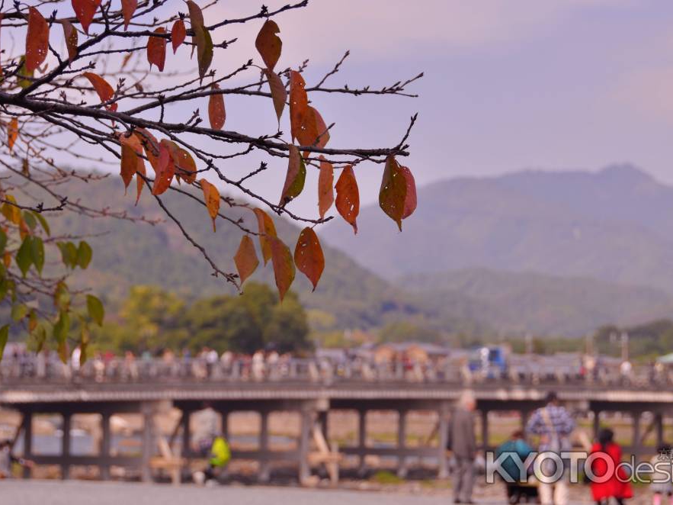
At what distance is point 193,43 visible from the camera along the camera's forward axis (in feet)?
13.3

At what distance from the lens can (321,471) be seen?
2091 inches

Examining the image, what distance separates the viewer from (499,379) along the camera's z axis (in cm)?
5289

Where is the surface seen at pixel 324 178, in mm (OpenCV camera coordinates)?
(-36, -217, 3770)

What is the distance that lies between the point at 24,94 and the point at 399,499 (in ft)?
58.0

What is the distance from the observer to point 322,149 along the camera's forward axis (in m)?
3.97

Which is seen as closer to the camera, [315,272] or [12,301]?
[315,272]

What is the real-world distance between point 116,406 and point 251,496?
25679 millimetres

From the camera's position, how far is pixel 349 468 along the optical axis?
5618 cm

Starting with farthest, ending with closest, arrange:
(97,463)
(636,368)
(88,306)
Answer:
(636,368) → (97,463) → (88,306)

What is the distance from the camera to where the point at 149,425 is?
43.5 meters

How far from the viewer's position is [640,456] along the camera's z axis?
55241mm

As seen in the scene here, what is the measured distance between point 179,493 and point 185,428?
31271 millimetres

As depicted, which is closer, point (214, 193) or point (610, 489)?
point (214, 193)

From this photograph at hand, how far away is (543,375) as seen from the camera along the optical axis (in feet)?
177

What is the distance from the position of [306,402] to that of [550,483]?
110ft

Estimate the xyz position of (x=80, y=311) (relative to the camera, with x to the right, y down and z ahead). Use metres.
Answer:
(-1.55, 0.36, 7.77)

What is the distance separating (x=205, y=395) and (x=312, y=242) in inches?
1642

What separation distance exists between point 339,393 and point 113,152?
45.2 meters

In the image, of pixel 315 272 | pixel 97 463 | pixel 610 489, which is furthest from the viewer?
pixel 97 463

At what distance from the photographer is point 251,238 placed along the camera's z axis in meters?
4.07

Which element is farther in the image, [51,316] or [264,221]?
[51,316]

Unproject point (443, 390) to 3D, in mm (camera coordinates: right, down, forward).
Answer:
(4300, 5505, 51043)
